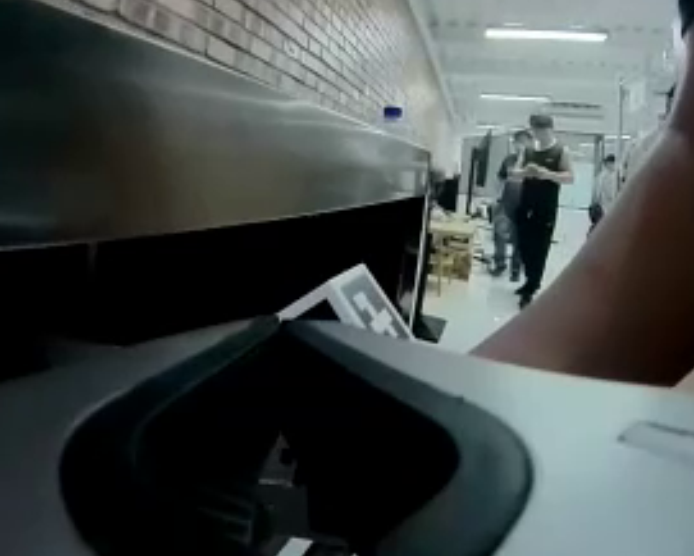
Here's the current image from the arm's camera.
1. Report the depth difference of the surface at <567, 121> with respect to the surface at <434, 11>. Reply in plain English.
by 1.52 m
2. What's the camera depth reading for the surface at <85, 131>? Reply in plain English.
About 0.10 m from the camera.
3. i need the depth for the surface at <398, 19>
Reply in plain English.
Somewhere near 2.34 m.
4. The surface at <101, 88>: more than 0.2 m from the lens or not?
no
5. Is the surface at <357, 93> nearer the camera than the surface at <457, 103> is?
yes
